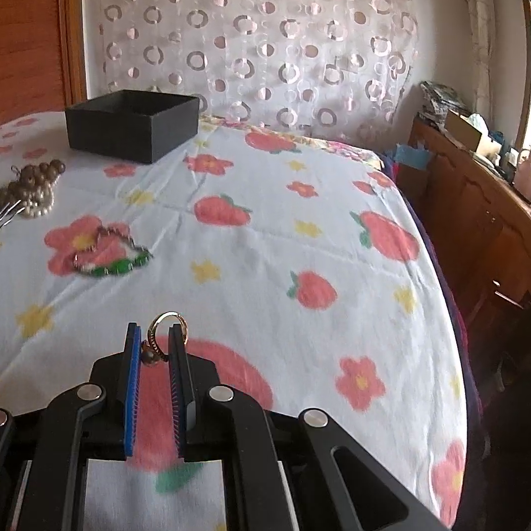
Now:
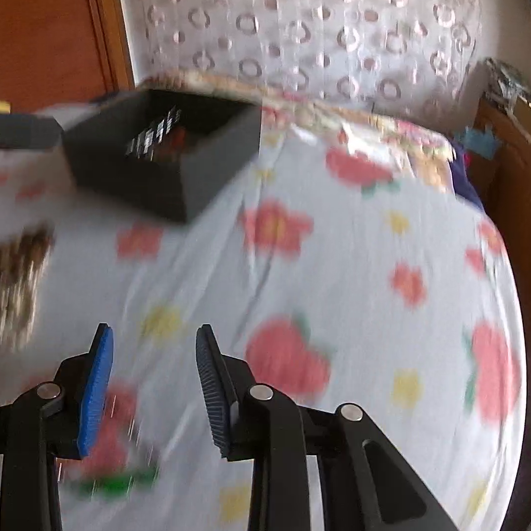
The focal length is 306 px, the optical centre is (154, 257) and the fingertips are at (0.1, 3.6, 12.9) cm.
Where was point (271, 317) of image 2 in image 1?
[208, 195]
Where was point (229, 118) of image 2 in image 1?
[181, 103]
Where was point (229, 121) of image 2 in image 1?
[181, 103]
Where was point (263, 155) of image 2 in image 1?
[200, 135]
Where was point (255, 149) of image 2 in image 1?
[195, 133]
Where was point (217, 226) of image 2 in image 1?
[170, 163]
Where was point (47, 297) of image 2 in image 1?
[61, 193]
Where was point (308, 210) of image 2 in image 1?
[230, 158]
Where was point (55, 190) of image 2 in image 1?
[55, 150]
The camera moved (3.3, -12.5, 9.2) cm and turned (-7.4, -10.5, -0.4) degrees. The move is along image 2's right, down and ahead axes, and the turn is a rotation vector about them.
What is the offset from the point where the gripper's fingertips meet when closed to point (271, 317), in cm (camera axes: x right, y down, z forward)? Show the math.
Same point in image 1: (208, 195)
Lens distortion: small
Without the rotation = (208, 195) rotated by (7.4, 10.5, 0.4) degrees = (272, 149)
Parallax in y = 149 - 317 = -168 px
Pixels from centre = 149 - 257 = -108 px
Depth = (focal length × move down - pixels from centre × move ahead) / parallax = (306 × (-12.5) - (-108) × 9.2) / (-168) = (-3825 - (-993.6)) / (-168) = -2831.4 / (-168) = 16.9 cm
Right of the camera ≈ 6.8 cm
Down from the camera ≈ 3.5 cm
From the fingertips = (right, down, depth) - fingertips = (6.8, 3.5, 16.9) - (0.1, 3.6, 12.9) = (6.7, -0.1, 4.0) cm
If I closed now, would that point be between the fingertips? no
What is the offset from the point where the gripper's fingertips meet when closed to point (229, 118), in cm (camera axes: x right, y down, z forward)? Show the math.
Same point in image 1: (181, 103)
Lens distortion: too large to triangulate
Depth by eye ≈ 25.0 cm
Right of the camera ≈ 6.7 cm
Down from the camera ≈ -12.6 cm
From the fingertips = (right, down, depth) - fingertips = (6.7, -12.6, 25.0) - (0.1, 3.6, 12.9) = (6.6, -16.2, 12.1) cm
If I closed now, would that point be between the fingertips? no
